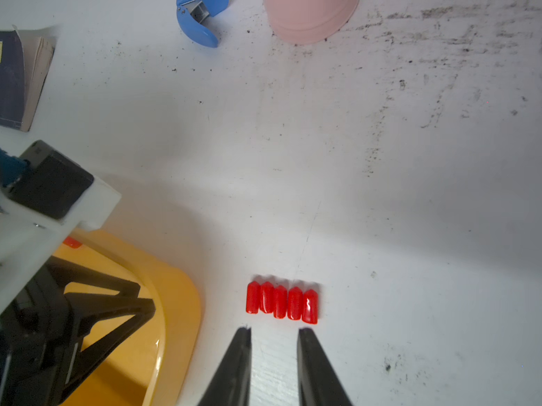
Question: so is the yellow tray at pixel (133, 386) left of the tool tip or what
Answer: Yep.

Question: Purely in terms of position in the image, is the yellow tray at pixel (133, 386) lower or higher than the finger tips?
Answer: Lower.

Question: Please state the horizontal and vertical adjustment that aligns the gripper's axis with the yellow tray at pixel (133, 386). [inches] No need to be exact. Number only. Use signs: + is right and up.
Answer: (-5, -6)

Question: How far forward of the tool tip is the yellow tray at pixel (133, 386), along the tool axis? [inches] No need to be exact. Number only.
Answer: 3

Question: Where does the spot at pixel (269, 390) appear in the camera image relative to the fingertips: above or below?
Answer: Below.

